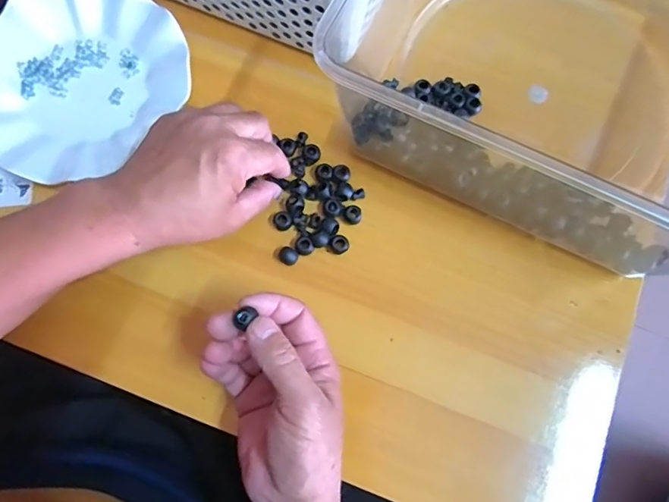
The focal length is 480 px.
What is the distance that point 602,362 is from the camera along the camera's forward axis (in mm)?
366

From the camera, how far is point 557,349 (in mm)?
374

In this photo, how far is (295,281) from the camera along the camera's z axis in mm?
387

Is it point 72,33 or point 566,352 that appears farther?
point 72,33

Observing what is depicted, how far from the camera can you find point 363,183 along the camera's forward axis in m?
0.41

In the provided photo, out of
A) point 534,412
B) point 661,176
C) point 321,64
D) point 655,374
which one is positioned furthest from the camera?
point 655,374

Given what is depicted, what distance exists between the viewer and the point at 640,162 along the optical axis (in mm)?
412

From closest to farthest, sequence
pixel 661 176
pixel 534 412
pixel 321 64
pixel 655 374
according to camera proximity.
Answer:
pixel 321 64
pixel 534 412
pixel 661 176
pixel 655 374

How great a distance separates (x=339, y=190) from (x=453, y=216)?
99mm

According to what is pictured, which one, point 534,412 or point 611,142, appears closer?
point 534,412

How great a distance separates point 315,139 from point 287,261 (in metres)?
0.11

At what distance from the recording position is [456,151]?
0.39 metres

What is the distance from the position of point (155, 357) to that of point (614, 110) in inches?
17.29

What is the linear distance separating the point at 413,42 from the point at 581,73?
154 millimetres

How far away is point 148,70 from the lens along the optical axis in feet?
1.38

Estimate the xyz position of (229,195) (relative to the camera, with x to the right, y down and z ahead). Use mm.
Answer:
(-71, -38, 327)

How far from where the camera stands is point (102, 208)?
305mm

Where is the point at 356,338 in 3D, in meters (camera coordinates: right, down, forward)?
(0.017, 0.069, 0.384)

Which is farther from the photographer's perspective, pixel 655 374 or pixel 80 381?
pixel 655 374

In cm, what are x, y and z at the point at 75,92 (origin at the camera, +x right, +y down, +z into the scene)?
(-22.4, -13.7, 41.8)

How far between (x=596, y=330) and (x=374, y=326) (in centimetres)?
17.2

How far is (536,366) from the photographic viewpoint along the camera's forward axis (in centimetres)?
37.3

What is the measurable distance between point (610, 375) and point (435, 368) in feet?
0.42
